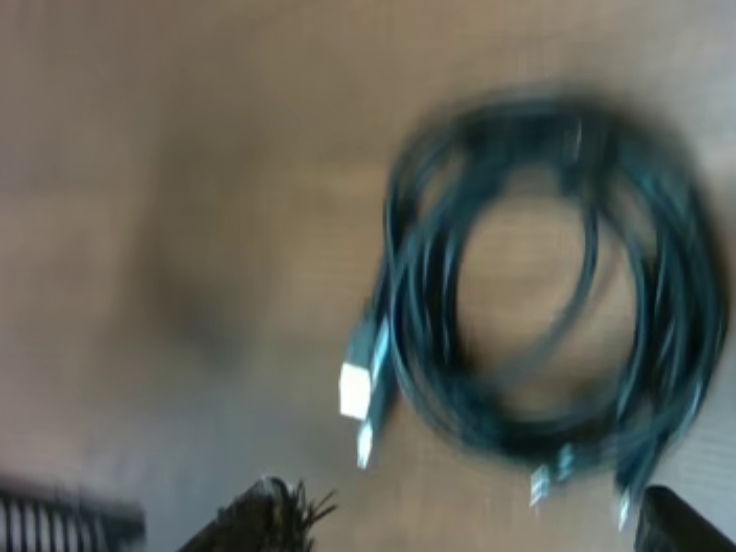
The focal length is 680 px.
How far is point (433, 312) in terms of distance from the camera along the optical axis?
0.831 ft

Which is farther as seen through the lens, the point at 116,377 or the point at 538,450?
the point at 116,377

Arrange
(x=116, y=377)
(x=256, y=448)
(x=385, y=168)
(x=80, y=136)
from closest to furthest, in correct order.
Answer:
(x=385, y=168) → (x=256, y=448) → (x=80, y=136) → (x=116, y=377)

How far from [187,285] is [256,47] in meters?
0.128

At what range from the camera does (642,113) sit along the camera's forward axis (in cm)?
19.3

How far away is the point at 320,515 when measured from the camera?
13.10 inches

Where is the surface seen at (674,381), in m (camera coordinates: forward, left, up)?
(0.201, -0.096, -0.033)

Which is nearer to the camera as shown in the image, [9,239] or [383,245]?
[383,245]

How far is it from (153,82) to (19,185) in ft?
0.505

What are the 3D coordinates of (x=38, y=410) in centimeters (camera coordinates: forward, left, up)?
(50.0, 22.0, -9.1)

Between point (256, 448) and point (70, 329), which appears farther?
point (70, 329)

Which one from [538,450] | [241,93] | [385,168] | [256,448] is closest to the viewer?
[538,450]

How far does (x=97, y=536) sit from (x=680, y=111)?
275 mm

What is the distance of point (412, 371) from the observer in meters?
0.269

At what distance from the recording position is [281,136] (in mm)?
294

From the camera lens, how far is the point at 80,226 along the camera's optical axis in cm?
41.2

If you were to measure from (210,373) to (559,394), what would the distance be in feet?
0.645

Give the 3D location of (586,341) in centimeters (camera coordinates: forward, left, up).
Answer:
(22.2, -7.4, -2.2)

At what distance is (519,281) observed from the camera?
0.767 feet

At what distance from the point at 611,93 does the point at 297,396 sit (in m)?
0.198

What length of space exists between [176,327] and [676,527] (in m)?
0.328

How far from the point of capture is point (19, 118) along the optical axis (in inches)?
16.87

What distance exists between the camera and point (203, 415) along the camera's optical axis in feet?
1.231
